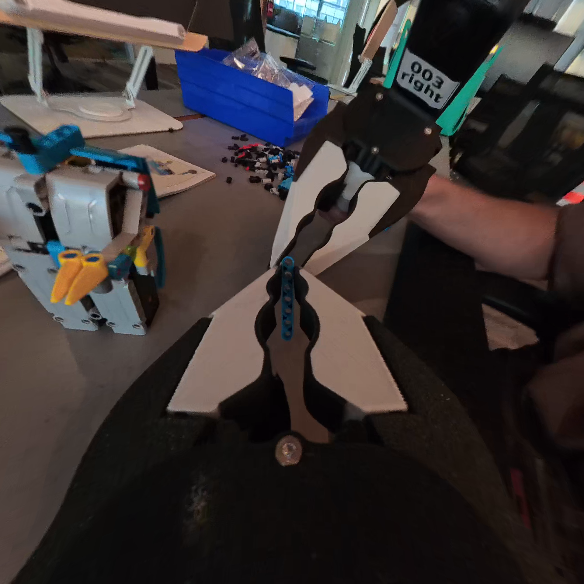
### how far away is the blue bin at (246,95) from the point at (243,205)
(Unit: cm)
31.2 cm

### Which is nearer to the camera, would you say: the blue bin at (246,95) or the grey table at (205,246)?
The grey table

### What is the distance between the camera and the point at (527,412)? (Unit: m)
0.249 m

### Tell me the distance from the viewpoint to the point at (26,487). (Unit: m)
0.122 m

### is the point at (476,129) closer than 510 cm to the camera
Yes

